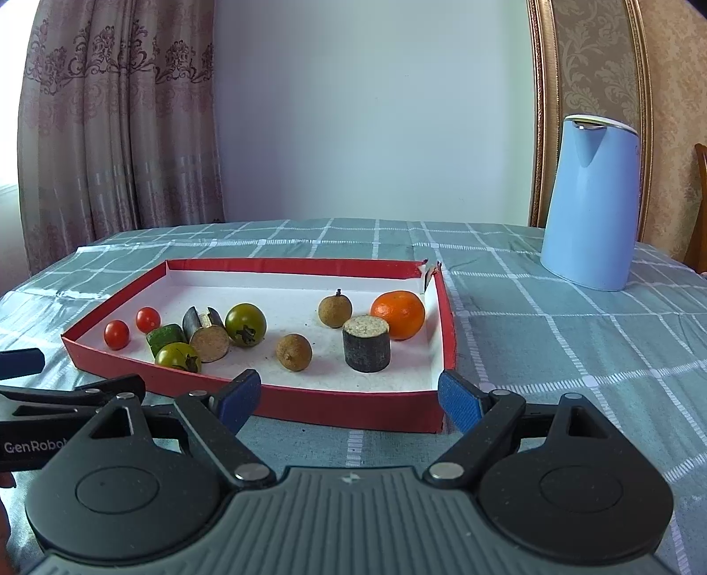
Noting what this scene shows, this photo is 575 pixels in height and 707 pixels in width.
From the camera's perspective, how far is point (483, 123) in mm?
897

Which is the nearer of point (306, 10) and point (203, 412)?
point (203, 412)

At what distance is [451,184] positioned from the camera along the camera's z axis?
1016mm

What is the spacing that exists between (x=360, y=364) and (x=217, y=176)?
4.363 feet

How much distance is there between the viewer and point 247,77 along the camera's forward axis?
3.546ft

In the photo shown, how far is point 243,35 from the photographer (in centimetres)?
100.4

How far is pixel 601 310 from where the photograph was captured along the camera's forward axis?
0.993 feet

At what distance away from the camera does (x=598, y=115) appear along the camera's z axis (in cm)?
66.8

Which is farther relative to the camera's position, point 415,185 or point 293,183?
point 293,183

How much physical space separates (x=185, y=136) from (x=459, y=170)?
1040mm

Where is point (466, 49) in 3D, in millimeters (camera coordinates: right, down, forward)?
(362, -761, 813)

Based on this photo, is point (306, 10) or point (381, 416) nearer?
point (381, 416)

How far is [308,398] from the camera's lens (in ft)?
0.565

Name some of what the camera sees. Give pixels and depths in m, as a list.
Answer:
- red tray [345,409]: 0.173 m
- light blue kettle [590,201]: 0.339 m
- orange [398,314]: 0.257 m

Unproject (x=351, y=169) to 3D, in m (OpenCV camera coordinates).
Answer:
(-0.008, -0.414, 1.116)

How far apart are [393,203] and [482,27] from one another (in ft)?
2.319

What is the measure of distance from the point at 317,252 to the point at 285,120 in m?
0.881

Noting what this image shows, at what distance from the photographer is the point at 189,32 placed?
91.9 cm
